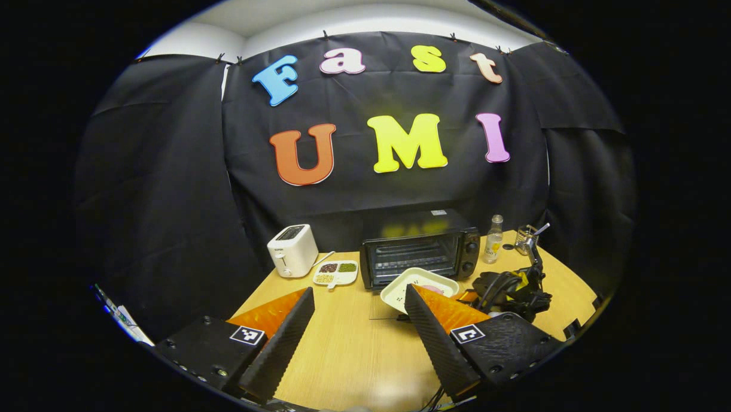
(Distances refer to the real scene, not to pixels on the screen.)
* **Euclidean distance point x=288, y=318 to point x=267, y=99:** 103 centimetres
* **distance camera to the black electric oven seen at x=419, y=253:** 63 centimetres
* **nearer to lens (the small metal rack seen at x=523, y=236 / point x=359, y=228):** the small metal rack seen at x=523, y=236
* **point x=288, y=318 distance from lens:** 9 centimetres
